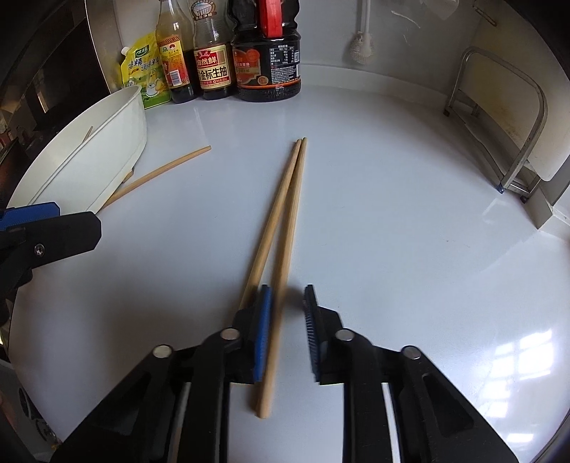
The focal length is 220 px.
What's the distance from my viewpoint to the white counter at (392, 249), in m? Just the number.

0.145

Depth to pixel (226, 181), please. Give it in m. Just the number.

0.184

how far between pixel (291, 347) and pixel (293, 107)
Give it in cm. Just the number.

28.8

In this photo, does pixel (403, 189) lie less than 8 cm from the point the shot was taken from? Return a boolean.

False

